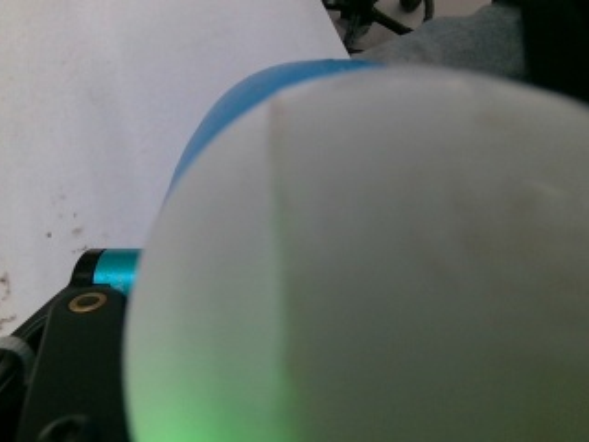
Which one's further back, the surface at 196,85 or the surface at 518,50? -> The surface at 518,50.
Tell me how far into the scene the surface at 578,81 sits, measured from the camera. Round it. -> Approx. 29cm.
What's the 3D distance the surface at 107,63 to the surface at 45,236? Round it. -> Approx. 11cm.
